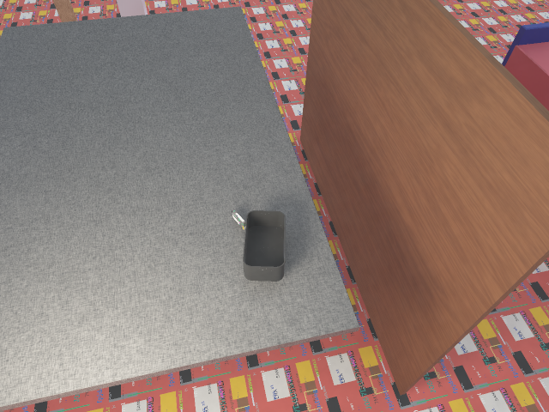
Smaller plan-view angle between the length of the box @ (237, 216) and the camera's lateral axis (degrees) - 52°
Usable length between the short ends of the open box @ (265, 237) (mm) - 159 mm
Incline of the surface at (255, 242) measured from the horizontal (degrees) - 0°
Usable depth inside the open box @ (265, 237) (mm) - 63 mm
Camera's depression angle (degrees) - 52°
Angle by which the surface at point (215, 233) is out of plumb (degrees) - 90°
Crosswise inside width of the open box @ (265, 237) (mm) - 93 mm
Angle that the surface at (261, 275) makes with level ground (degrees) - 90°
